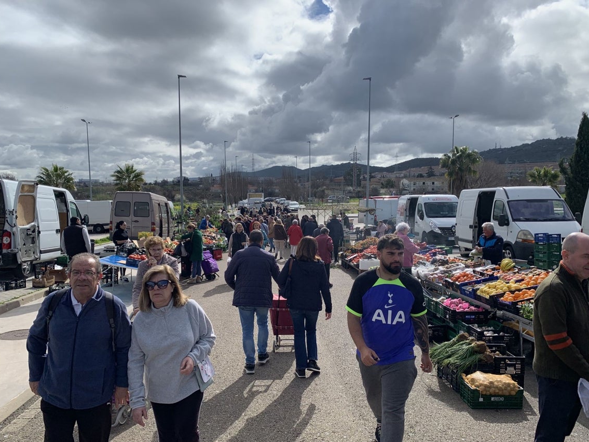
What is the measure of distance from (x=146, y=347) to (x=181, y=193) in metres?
27.7

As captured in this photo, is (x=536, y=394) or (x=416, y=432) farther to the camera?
(x=536, y=394)

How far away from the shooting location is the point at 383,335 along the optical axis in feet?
11.2

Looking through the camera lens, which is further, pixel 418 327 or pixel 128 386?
pixel 418 327

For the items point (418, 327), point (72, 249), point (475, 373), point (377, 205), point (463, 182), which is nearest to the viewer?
point (418, 327)

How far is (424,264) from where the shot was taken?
10287mm

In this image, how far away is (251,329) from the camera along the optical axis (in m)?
5.54

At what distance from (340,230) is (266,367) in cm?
1049

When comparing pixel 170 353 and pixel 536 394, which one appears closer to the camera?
pixel 170 353

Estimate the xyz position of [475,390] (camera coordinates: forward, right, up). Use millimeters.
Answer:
(4599, 1969, -1846)

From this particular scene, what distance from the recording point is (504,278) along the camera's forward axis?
740cm

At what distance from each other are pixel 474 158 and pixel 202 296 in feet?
117

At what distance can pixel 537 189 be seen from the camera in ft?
45.1

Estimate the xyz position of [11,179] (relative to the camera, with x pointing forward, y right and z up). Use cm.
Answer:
(1173, -783, 113)

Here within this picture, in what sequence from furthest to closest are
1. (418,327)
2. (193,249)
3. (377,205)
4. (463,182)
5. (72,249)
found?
(463,182)
(377,205)
(193,249)
(72,249)
(418,327)

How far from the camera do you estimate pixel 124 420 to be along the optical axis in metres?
4.33

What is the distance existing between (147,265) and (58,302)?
7.72 ft

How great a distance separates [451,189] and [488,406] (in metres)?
41.4

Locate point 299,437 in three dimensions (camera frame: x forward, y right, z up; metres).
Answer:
(4.04, 0.05, -2.06)

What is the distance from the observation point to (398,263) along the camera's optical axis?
3.43 m

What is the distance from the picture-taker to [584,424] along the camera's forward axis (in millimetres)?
4237

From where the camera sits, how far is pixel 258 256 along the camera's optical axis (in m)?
5.68

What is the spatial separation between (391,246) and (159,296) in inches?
72.5
